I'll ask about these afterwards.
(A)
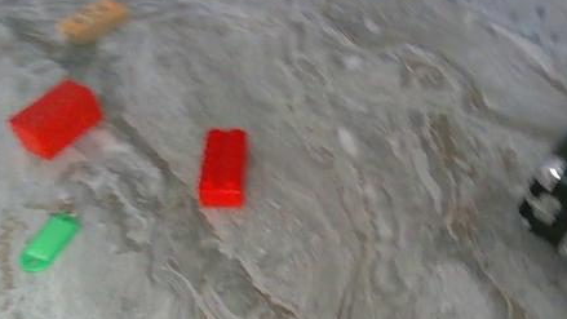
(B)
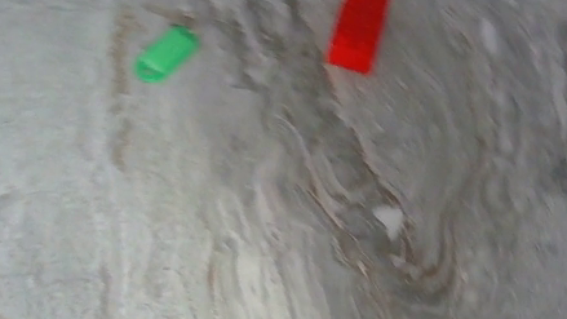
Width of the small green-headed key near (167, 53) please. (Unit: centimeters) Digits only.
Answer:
2.3
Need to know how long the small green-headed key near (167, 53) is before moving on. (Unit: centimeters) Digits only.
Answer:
4.7
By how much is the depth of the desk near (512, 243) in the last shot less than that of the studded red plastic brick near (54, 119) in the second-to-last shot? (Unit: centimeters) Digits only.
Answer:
5.9
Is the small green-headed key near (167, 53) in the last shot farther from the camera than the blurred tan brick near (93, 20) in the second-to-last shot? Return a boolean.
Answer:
false
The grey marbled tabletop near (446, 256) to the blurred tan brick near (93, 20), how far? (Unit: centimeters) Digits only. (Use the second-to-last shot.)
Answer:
40.8
